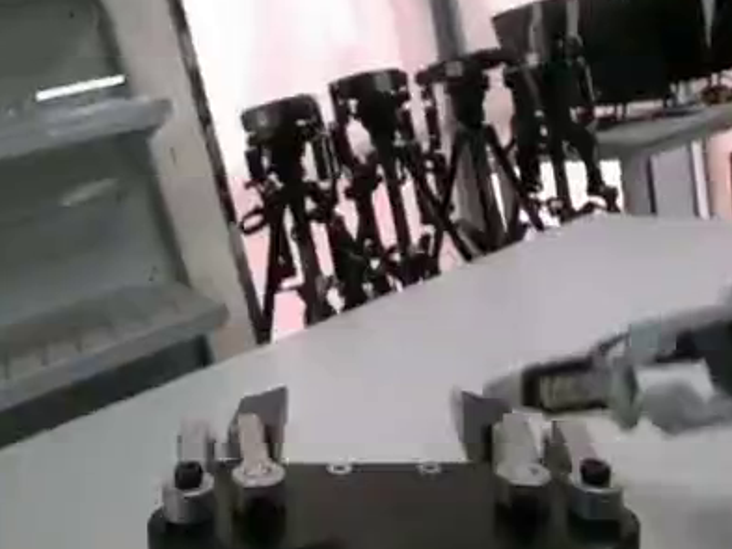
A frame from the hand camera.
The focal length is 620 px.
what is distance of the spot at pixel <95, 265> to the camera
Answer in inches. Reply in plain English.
The range from the camera to the spot at pixel <95, 265> is 51 inches.

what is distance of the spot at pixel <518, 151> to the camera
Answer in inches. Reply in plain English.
The range from the camera to the spot at pixel <518, 151> is 57 inches.

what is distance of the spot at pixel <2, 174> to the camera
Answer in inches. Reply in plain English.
The range from the camera to the spot at pixel <2, 174> is 46 inches.

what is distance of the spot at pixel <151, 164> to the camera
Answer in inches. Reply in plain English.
The range from the camera to the spot at pixel <151, 164> is 52 inches.

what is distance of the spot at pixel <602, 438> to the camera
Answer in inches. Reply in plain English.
The range from the camera to the spot at pixel <602, 438> is 14 inches.

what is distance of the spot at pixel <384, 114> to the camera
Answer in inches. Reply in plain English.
The range from the camera to the spot at pixel <384, 114> is 55 inches.

